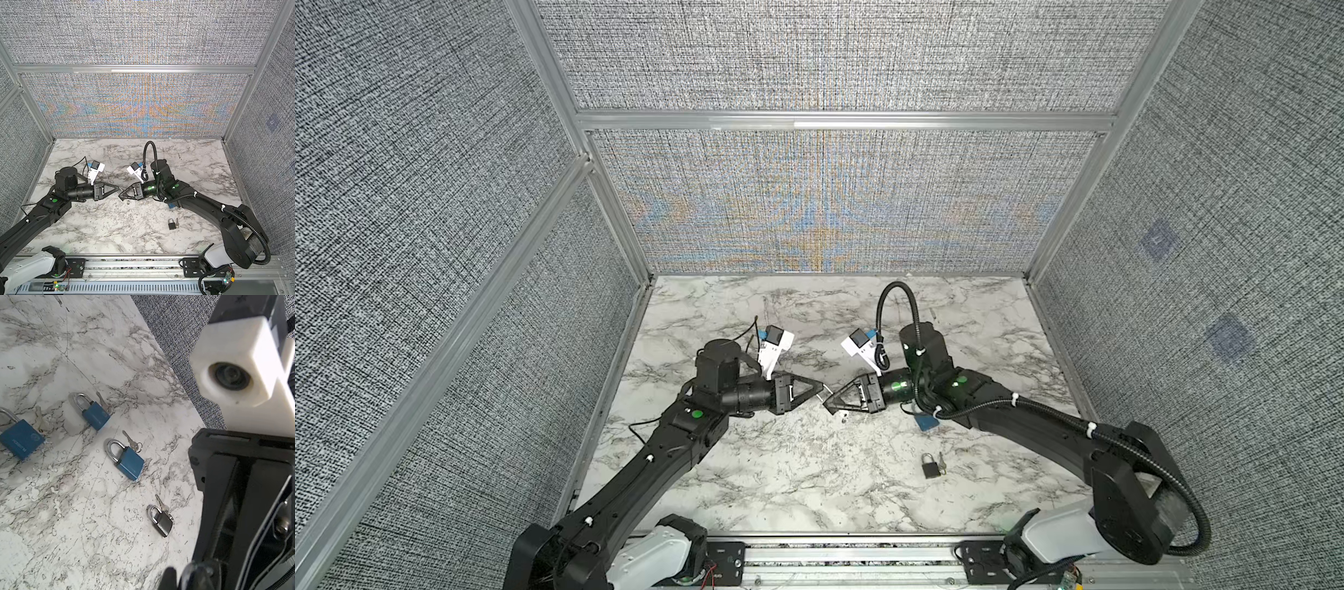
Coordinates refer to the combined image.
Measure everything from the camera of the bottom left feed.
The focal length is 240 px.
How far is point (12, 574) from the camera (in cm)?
23.7
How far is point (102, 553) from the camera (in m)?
0.317
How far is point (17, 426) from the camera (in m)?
0.287
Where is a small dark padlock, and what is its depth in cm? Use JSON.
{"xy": [162, 523], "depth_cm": 41.1}
